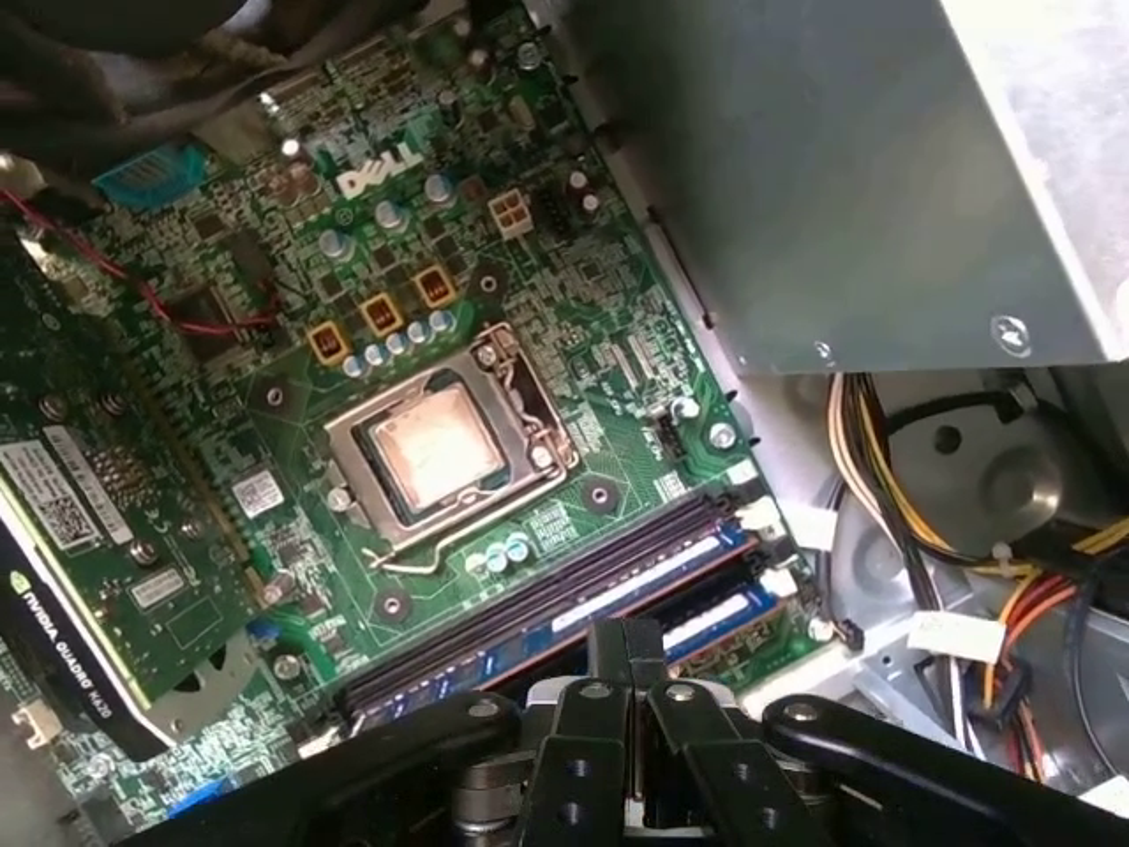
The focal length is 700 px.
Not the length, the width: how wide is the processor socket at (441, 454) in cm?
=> 6.9 cm
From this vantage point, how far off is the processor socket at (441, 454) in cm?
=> 21.4 cm
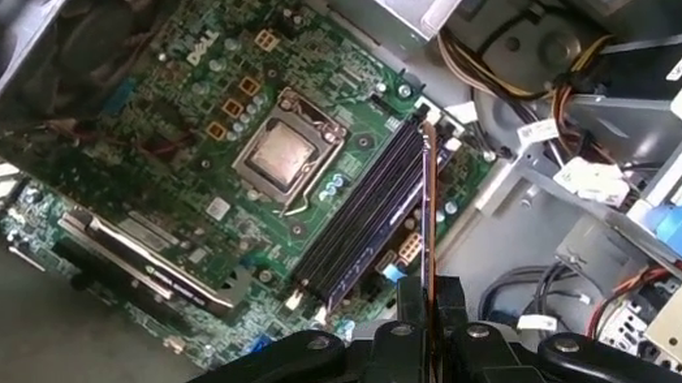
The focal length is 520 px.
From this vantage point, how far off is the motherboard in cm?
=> 34.6 cm
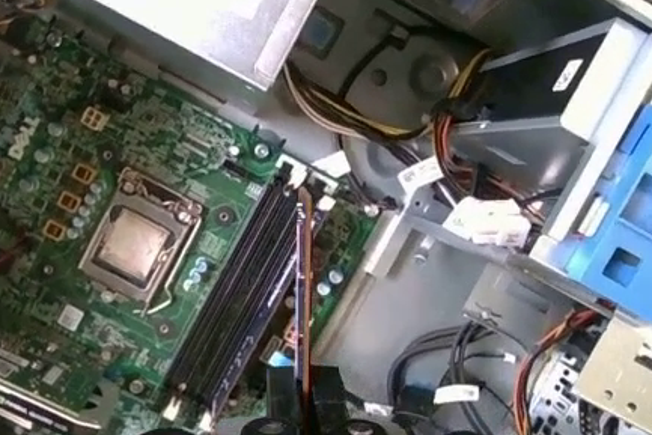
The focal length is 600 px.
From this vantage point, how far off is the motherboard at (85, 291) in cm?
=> 34.7 cm
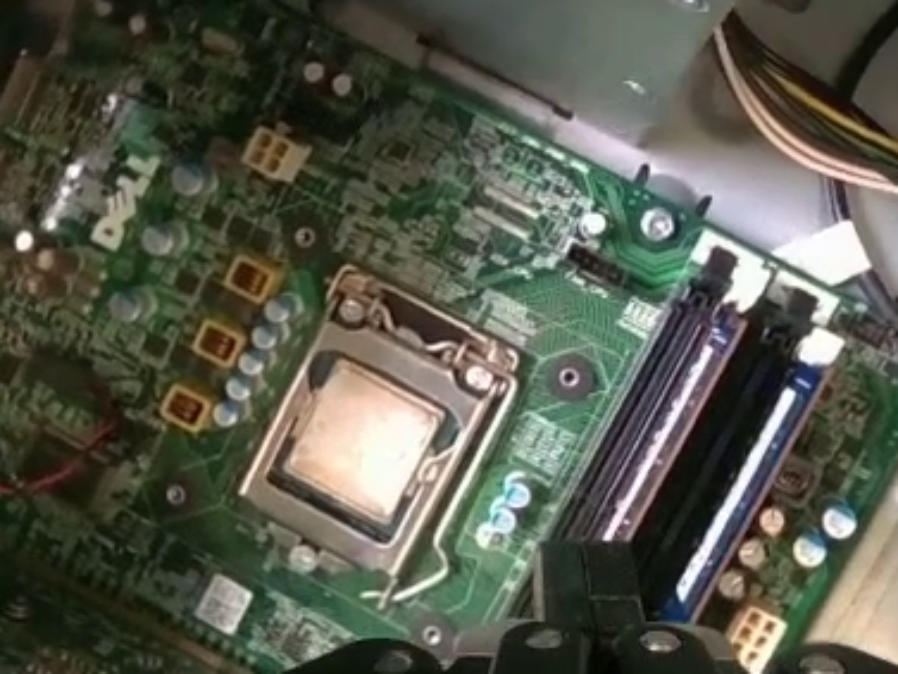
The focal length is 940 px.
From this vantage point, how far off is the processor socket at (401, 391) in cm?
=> 23.3 cm
